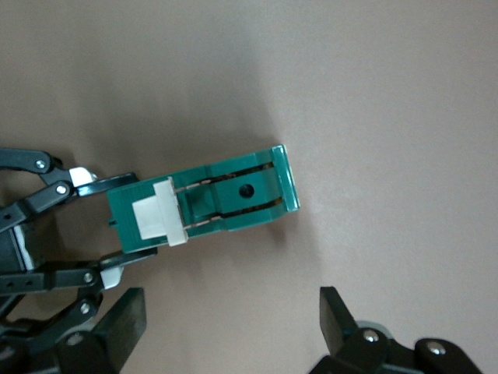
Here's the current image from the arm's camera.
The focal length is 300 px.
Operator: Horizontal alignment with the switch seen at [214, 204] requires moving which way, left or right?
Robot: Left
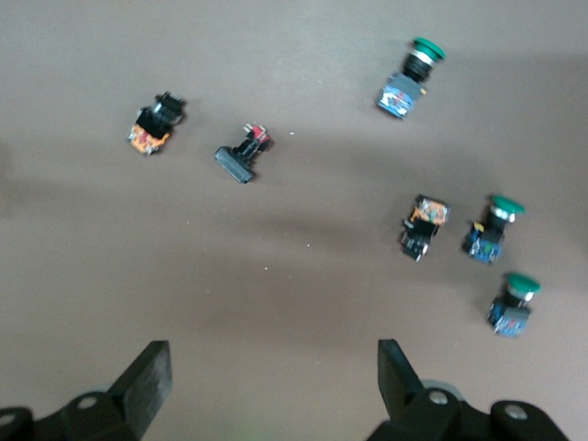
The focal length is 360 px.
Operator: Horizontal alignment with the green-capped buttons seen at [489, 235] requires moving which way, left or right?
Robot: Right
